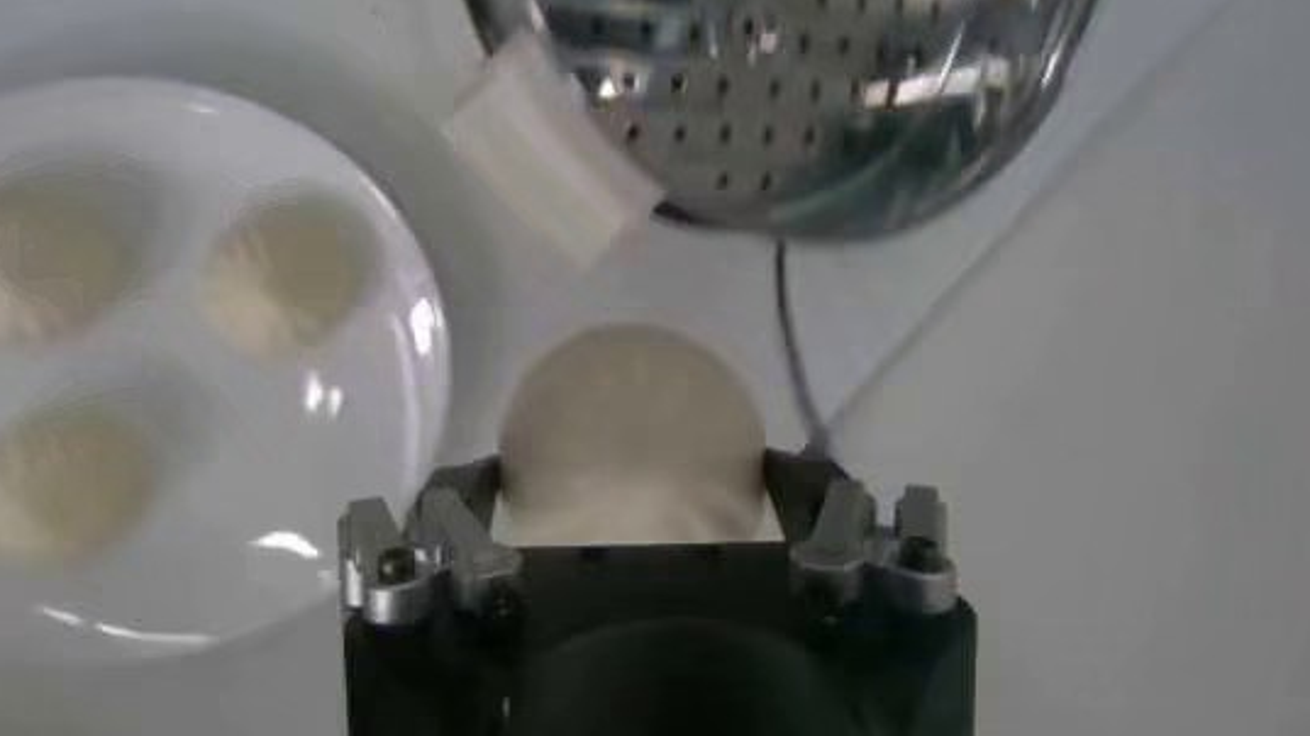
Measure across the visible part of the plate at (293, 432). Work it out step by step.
Real size: about 32.9 cm
Opposite edges: (140, 81), (140, 656)
Size in the image = 656 - 81 = 575 px
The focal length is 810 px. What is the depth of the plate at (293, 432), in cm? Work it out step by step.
Distance from the camera = focal length * real size / size in the image = 810 * 32.9 / 575 = 46.3 cm
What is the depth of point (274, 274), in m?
0.451
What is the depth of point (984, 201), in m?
0.662
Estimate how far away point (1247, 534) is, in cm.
86.5
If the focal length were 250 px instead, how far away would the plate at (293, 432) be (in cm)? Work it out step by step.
Distance from the camera = focal length * real size / size in the image = 250 * 32.9 / 575 = 14.3 cm
